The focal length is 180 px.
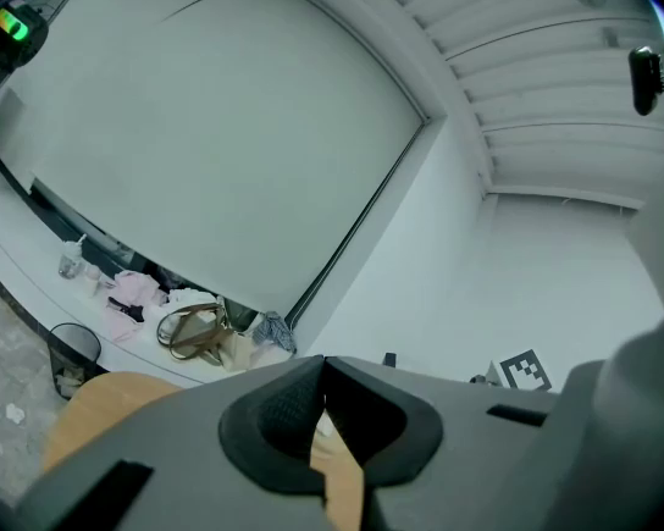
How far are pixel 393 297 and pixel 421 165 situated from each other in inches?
33.36

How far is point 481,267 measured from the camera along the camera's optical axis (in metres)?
1.396

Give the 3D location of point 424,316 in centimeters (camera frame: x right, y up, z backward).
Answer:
(73.5, -40.3, -136.7)

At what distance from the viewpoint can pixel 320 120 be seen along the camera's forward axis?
0.872 meters

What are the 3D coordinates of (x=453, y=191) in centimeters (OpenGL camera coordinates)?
(94.4, 57.5, -125.0)

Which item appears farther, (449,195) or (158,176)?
(449,195)

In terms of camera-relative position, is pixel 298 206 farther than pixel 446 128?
No

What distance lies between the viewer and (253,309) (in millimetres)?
992

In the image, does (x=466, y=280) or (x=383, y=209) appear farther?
(x=466, y=280)

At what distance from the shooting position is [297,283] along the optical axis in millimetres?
1078

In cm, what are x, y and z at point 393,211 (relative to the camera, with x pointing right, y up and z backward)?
(34.7, 30.1, -99.6)

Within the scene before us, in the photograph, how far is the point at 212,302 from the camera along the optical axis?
2.482 ft

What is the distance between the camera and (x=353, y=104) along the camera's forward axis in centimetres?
93.3

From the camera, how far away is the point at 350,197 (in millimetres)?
1096

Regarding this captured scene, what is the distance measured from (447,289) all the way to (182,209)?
1922 millimetres

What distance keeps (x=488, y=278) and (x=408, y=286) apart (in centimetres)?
83.5

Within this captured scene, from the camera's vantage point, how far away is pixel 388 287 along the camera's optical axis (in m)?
1.076

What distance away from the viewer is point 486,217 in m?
1.541

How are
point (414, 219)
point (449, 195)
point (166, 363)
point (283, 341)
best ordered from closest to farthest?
point (166, 363) < point (283, 341) < point (414, 219) < point (449, 195)

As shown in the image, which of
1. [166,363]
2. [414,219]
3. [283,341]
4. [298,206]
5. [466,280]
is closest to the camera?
[166,363]

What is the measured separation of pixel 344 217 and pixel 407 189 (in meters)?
0.407

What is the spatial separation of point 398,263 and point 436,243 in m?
0.420

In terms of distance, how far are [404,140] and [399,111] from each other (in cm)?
22.9
